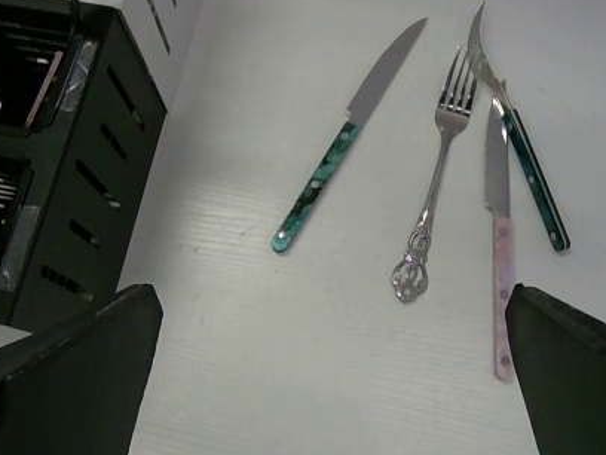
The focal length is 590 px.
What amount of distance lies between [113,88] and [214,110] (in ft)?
0.375

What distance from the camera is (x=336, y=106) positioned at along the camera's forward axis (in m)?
0.460

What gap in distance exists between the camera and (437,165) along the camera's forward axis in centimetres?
44.0

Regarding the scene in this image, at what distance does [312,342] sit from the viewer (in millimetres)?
405

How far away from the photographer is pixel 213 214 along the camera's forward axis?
1.427ft

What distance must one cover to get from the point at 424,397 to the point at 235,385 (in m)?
0.127

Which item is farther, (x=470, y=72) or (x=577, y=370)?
(x=470, y=72)

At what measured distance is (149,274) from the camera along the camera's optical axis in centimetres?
42.2

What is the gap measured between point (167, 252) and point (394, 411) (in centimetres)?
19.4

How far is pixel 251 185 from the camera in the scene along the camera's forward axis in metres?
0.441

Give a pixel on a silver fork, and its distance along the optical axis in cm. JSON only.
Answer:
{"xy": [438, 159], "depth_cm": 44.2}

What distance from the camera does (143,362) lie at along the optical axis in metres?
0.140

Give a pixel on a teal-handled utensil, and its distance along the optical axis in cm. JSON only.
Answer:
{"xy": [530, 173], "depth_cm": 43.0}

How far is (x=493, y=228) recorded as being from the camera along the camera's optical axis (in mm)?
425

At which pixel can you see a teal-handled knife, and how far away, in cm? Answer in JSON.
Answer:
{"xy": [337, 159], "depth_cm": 44.0}

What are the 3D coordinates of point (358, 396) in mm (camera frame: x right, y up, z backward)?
(38, -113, -394)

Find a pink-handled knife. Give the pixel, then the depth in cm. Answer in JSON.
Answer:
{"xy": [501, 255], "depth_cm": 41.7}

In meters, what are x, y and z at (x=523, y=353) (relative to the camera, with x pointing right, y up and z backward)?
(0.051, -0.029, -0.134)

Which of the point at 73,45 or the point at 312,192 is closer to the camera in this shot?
the point at 73,45

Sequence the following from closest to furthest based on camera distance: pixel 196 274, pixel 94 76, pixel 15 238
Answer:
1. pixel 15 238
2. pixel 94 76
3. pixel 196 274

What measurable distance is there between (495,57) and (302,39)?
159 mm
